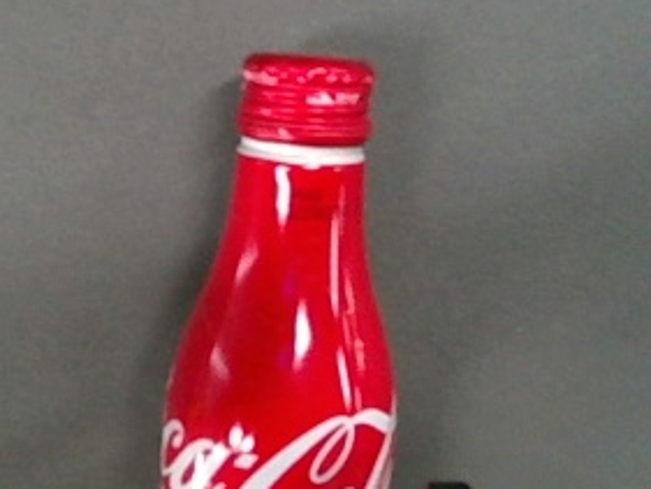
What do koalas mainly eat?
Eucalyptus leaves
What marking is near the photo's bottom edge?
There is flowing white script lettering, partly cut off, on a shiny red surface.
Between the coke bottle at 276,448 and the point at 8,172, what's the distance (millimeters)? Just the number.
92
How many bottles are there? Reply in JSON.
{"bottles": 1}
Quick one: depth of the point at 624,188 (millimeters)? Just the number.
228
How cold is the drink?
Can't tell from the photo
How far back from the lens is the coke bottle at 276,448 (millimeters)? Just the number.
173
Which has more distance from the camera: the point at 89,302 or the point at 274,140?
point at 89,302
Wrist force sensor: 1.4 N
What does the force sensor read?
1.4 N
